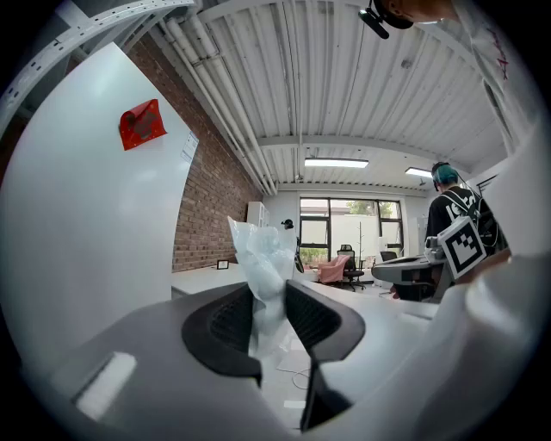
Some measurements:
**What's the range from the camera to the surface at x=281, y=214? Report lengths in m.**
around 3.85 m

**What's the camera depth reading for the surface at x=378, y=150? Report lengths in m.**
around 1.82 m

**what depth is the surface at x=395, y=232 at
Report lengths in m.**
around 3.61 m

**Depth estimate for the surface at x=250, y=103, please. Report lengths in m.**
around 1.47 m

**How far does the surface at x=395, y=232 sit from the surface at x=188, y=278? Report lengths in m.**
around 5.66 m

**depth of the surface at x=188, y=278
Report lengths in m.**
around 0.91 m

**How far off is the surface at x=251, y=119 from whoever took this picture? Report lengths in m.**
around 1.75 m

